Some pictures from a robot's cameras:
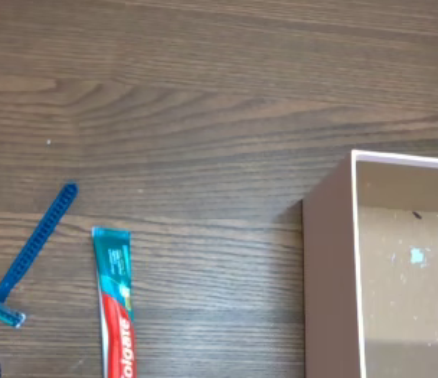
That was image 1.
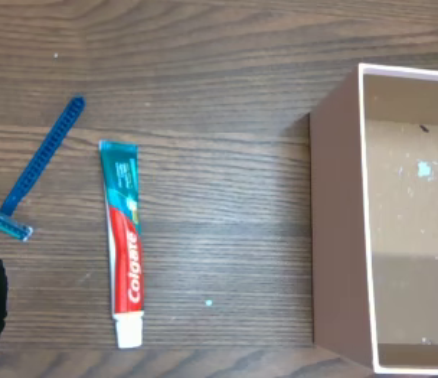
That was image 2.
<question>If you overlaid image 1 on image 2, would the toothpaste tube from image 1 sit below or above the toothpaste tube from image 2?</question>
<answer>below</answer>
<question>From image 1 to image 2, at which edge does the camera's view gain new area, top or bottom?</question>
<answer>bottom</answer>
